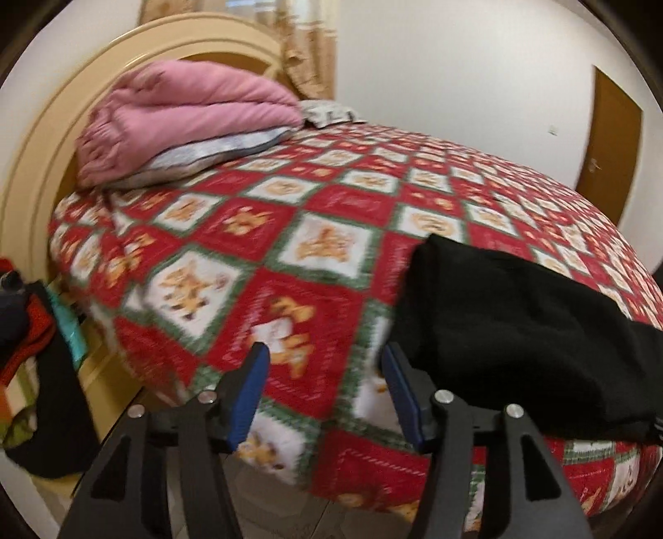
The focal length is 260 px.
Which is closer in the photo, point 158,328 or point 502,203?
point 158,328

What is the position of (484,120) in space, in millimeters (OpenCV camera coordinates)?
(1344, -1359, 1479)

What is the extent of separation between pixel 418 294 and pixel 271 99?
0.588 m

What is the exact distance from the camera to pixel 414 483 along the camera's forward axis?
0.103 metres

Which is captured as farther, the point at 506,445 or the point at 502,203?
the point at 502,203

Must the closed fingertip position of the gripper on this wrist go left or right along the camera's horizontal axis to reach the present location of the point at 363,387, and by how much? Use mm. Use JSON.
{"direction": "right", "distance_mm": 24}

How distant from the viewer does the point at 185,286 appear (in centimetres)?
18.9

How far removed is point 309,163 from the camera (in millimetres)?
407

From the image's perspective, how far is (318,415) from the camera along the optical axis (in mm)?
133

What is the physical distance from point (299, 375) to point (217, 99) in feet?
1.617

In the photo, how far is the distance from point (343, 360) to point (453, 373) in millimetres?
68

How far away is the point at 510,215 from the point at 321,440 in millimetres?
431

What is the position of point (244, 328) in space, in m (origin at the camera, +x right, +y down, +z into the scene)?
(-0.056, 0.032, 0.170)

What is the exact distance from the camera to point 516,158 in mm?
1554

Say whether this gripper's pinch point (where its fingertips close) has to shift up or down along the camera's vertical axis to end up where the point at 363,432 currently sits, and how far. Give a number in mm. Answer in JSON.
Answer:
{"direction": "down", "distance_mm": 50}

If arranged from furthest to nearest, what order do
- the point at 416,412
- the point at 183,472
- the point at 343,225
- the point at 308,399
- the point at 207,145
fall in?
1. the point at 207,145
2. the point at 343,225
3. the point at 308,399
4. the point at 416,412
5. the point at 183,472

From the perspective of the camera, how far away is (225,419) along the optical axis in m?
0.067

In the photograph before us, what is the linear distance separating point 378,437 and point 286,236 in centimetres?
18.3

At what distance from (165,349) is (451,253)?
8.51 inches

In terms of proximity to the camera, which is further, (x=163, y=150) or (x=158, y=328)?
(x=163, y=150)

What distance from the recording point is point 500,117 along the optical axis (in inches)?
54.97

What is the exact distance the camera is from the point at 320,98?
127.0 cm

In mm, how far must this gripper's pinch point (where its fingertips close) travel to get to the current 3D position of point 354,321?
45

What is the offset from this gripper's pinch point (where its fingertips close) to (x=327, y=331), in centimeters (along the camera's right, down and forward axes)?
(0.3, -0.3, 3.6)

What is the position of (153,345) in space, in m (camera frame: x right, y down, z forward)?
(-0.134, 0.049, 0.163)

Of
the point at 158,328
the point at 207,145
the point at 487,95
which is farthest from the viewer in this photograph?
the point at 487,95

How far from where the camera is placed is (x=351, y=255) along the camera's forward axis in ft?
0.698
